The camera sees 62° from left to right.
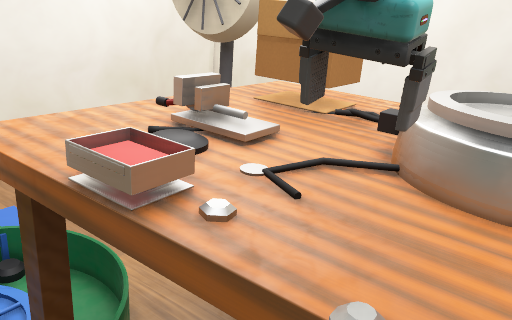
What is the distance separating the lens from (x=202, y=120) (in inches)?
31.80

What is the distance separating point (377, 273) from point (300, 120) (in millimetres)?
588

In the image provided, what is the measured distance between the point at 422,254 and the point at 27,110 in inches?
93.95

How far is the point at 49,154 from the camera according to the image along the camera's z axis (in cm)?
63.6

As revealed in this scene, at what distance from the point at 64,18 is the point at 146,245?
2293 mm

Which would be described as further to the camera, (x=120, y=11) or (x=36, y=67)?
(x=120, y=11)

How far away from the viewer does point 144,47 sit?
111.61 inches

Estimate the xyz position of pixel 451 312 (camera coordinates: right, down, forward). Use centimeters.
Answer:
(16.2, 12.7, 35.3)

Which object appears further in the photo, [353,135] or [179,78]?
[353,135]

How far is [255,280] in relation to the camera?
37.5 centimetres

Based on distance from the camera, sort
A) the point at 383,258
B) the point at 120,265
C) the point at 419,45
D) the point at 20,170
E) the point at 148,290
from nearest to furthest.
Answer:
1. the point at 419,45
2. the point at 383,258
3. the point at 20,170
4. the point at 120,265
5. the point at 148,290

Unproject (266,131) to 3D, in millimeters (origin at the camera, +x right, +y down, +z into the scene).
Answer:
(19, -53, 788)

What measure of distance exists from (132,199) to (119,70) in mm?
2421

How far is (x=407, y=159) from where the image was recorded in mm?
635

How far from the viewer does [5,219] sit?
1.596m

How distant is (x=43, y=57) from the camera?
2.318 metres

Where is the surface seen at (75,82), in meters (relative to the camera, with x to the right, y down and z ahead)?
(-1.064, -0.457, 2.504)

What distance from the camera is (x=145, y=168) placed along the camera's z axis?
0.479 metres

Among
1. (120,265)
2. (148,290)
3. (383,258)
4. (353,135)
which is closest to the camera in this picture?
(383,258)

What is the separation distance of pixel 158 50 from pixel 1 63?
3.377ft

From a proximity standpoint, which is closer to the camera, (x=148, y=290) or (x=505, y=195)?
(x=505, y=195)

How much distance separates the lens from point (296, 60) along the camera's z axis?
1037mm

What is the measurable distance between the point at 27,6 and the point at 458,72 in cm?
232.4
